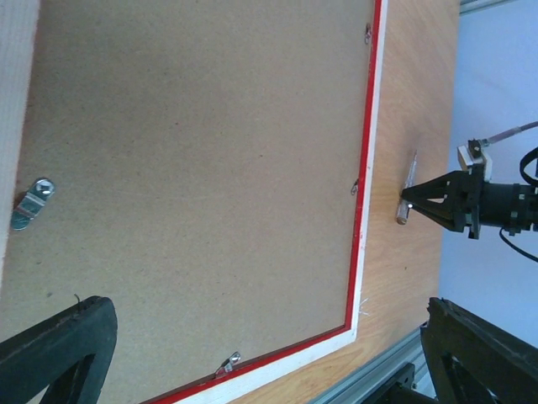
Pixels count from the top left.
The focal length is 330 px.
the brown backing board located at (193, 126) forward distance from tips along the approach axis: 12.3cm.
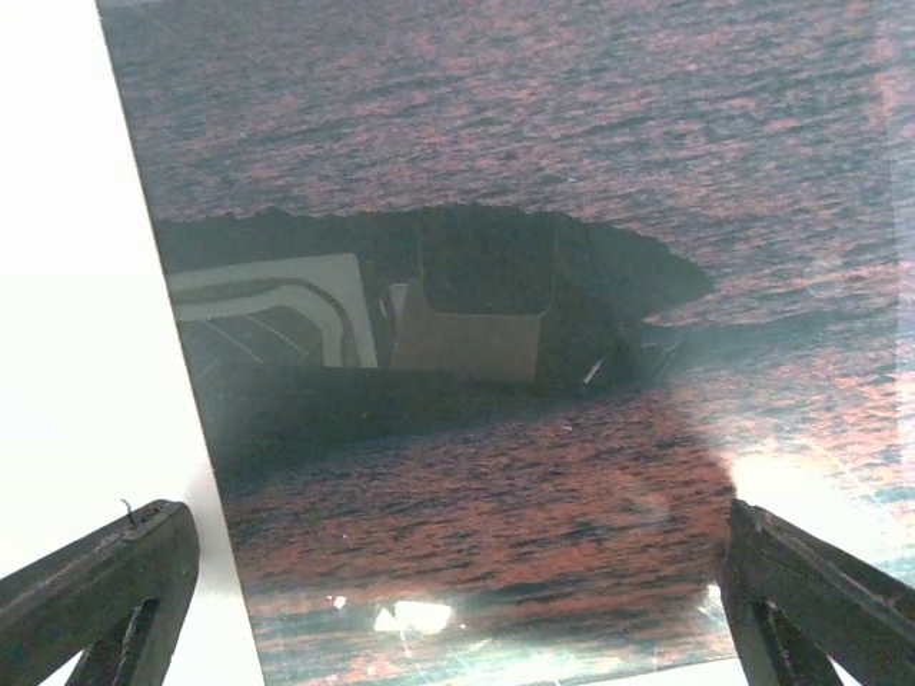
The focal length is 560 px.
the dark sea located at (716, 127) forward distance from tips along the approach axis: 2.7cm.
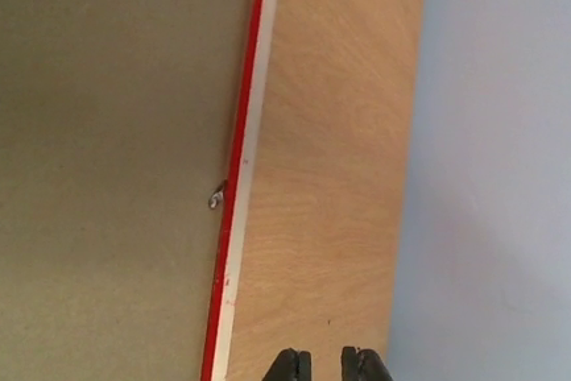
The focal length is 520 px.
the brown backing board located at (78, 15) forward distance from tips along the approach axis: 15.1cm.
